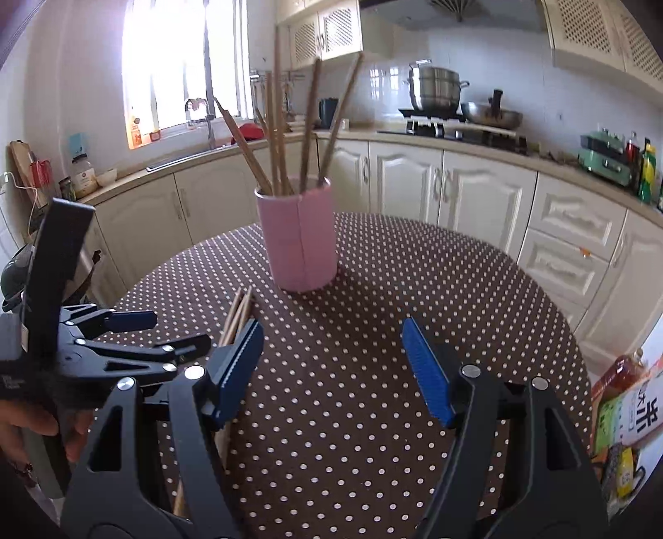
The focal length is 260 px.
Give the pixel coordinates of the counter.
(456, 146)
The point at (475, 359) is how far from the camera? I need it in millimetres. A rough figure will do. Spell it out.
One hundred seventy-eight millimetres
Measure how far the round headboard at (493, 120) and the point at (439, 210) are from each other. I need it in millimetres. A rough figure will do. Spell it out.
Round headboard not found
